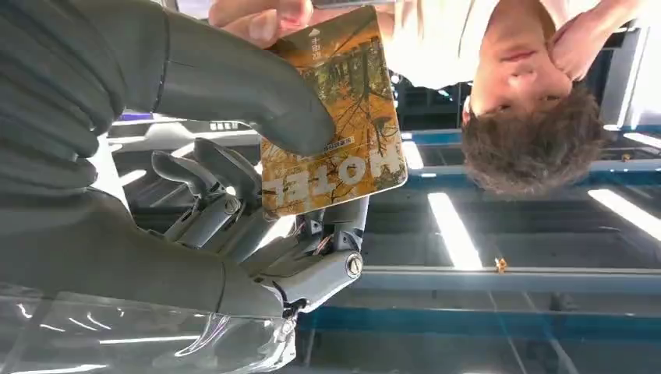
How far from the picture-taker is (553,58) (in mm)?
459

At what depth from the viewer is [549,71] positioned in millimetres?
457

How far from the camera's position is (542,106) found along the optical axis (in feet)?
1.502

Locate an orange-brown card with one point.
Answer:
(336, 117)

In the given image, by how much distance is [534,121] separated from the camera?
45.8 cm

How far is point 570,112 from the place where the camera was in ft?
1.457
